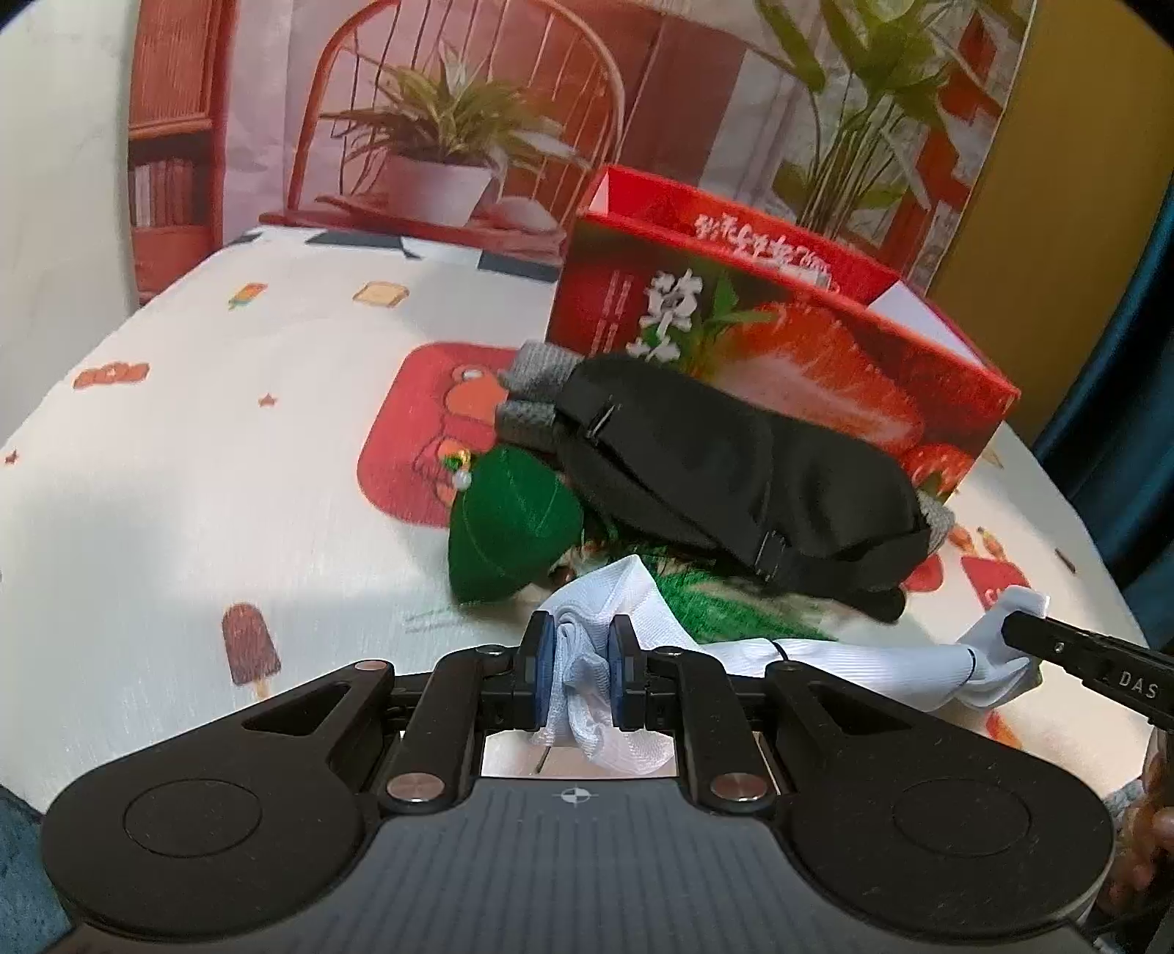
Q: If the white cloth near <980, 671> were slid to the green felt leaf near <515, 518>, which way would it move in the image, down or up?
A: Up.
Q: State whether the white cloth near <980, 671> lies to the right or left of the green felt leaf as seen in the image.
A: Right.
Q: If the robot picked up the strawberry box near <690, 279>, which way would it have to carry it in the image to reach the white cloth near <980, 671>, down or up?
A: Down.
